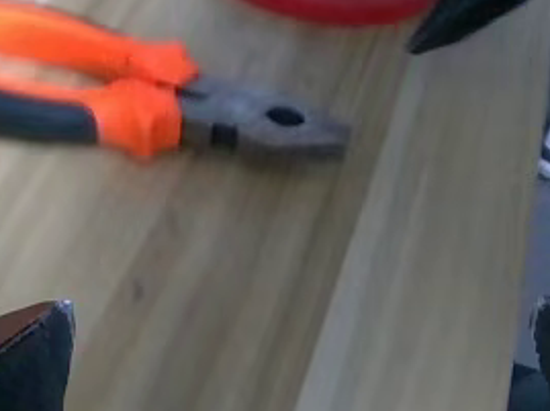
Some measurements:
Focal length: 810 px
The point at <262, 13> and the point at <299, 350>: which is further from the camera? The point at <262, 13>.
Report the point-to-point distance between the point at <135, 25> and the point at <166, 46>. Roughly 3.5 centimetres.
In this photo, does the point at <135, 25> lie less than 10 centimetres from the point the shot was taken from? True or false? False.
